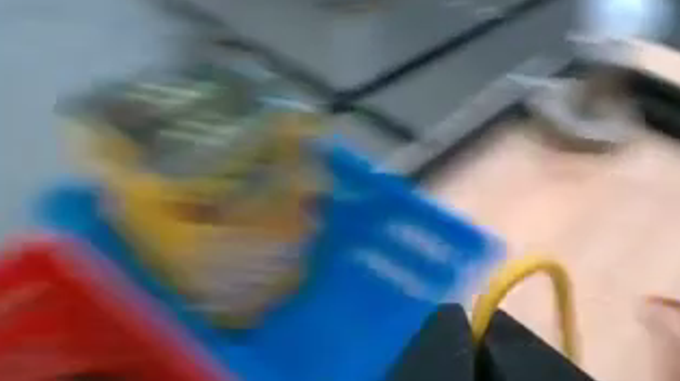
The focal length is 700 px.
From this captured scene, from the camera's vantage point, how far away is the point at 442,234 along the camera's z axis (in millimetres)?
291

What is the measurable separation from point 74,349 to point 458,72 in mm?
2268

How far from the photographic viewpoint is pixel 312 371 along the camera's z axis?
0.968 feet

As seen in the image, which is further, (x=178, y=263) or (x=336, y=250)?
(x=336, y=250)

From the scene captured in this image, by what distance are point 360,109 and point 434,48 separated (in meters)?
0.50

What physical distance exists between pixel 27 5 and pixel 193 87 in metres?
2.74

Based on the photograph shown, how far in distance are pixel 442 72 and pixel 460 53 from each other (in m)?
0.16

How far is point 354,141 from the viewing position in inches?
82.85

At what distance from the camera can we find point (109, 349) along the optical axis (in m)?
0.27

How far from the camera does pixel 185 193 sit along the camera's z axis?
9.73 inches

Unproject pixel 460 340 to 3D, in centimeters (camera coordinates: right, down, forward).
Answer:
(1.6, 1.9, 8.9)

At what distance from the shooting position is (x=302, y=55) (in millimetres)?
2491

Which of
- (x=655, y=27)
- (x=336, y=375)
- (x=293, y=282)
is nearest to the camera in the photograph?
(x=336, y=375)

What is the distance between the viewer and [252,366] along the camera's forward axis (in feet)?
0.97

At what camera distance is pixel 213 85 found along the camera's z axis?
0.28 m

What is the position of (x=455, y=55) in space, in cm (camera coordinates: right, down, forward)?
(42.5, -48.9, 253.5)

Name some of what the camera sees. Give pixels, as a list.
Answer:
- yellow rubber band (527, 291)

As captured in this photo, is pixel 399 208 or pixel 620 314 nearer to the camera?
pixel 399 208
